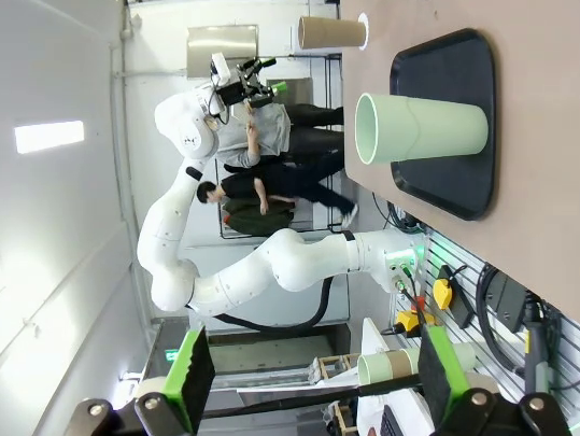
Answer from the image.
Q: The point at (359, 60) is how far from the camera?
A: Approximately 0.95 metres.
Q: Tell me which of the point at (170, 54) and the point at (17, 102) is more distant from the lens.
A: The point at (170, 54).
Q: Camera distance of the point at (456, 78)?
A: Approximately 0.51 metres.
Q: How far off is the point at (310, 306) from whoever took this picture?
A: Approximately 4.66 metres.
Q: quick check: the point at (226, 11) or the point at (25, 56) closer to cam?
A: The point at (25, 56).
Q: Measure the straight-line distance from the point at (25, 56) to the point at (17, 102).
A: Approximately 0.39 metres.
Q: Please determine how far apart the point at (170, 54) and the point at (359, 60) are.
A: Approximately 4.11 metres.
